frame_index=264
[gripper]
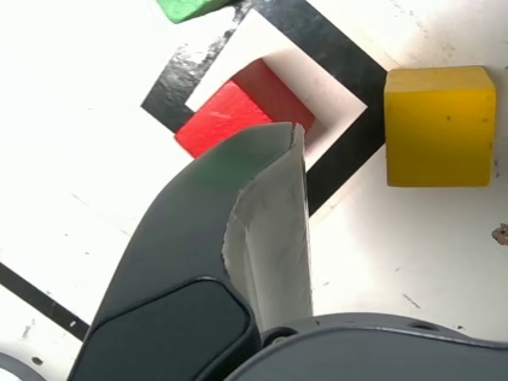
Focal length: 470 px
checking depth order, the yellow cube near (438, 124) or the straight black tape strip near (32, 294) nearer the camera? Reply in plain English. The yellow cube is closest.
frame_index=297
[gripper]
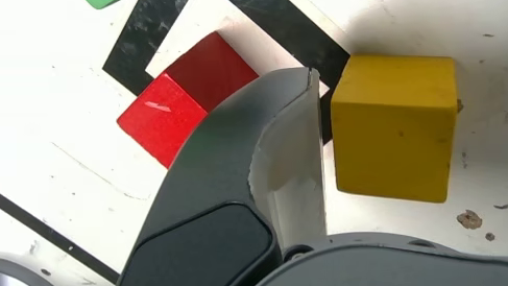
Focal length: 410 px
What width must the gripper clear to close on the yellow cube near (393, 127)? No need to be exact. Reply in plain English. My estimate is 0.04 m.
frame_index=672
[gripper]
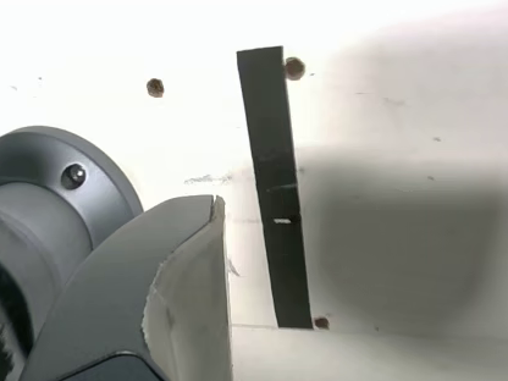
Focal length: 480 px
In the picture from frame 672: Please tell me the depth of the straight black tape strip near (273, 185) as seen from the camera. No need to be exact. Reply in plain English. Around 0.23 m.
